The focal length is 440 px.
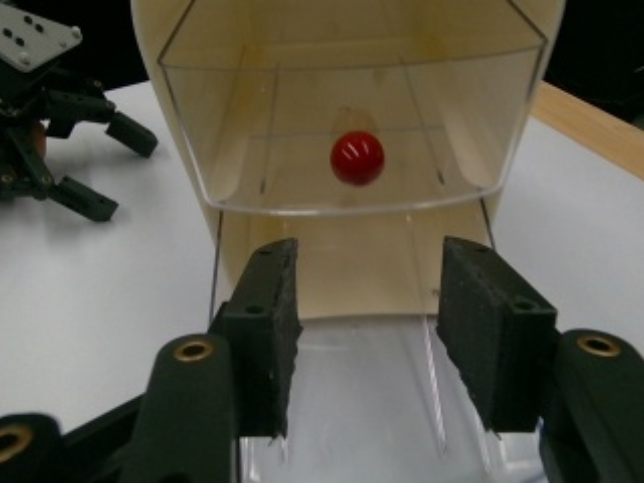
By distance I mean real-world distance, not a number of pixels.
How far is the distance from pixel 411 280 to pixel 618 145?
0.283 meters

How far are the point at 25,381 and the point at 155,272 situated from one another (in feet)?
0.304

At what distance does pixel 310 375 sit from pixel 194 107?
15.1 centimetres

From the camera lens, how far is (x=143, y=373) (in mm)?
243

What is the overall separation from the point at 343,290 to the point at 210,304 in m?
0.083

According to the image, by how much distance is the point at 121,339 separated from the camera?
25.9 centimetres

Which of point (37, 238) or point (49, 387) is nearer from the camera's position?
point (49, 387)

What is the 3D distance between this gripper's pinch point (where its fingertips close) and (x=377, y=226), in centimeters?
19.0

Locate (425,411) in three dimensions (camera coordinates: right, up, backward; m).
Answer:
(0.052, -0.085, -0.218)

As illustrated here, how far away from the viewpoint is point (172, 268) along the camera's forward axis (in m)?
0.296

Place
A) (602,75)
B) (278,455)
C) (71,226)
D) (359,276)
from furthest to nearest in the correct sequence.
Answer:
(602,75)
(71,226)
(359,276)
(278,455)

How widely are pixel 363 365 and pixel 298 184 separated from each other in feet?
0.389

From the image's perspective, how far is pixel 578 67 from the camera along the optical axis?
5.230 feet

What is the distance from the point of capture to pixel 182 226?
325mm

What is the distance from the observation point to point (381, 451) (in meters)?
0.206

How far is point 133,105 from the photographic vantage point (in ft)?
1.506

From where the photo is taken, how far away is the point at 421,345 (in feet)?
0.799

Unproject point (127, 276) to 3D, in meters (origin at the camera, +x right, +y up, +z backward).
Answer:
(-0.129, -0.023, -0.293)

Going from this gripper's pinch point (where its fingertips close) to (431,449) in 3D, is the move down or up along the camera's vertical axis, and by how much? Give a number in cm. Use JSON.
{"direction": "down", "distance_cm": 9.2}

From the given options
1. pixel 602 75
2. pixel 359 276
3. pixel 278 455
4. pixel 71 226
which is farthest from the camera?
pixel 602 75

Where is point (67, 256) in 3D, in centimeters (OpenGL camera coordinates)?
(-17.8, -1.0, -31.0)

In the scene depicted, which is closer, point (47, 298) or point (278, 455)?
point (278, 455)

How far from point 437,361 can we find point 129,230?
0.769 ft

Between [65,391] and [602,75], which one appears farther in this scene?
[602,75]

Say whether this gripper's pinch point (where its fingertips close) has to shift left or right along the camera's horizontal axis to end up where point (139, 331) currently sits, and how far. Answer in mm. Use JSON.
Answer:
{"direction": "left", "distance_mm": 120}

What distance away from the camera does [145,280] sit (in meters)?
0.291

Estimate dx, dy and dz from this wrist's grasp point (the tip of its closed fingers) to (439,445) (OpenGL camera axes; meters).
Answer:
(0.044, -0.091, -0.094)
